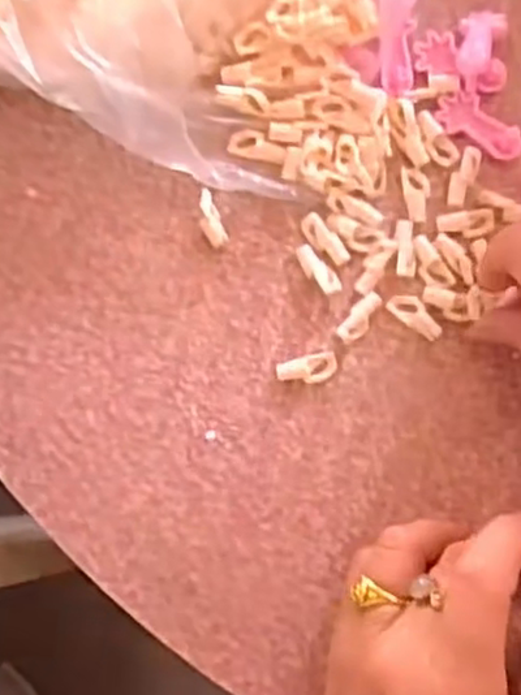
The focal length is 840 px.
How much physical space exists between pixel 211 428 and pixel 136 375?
39 mm

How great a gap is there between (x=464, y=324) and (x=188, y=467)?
128 mm

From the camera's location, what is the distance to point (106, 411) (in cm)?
35.3

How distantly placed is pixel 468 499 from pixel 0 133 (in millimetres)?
255

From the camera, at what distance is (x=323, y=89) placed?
1.142ft

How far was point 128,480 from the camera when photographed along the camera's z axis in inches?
13.70

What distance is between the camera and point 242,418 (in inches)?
13.72

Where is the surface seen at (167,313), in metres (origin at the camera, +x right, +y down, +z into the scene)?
(-0.039, -0.014, 0.358)

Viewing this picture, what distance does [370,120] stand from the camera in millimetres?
351

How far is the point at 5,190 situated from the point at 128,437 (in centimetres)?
12.0

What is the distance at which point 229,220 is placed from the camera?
14.19 inches

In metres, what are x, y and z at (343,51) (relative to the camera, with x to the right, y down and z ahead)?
(0.035, -0.123, 0.352)

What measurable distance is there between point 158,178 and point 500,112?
0.497ft

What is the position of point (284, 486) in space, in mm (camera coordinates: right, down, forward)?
(10, 57, 344)

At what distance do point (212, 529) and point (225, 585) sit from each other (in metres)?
0.023

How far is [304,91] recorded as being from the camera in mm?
351

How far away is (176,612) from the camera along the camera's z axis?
339mm

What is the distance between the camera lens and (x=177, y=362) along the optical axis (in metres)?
0.354
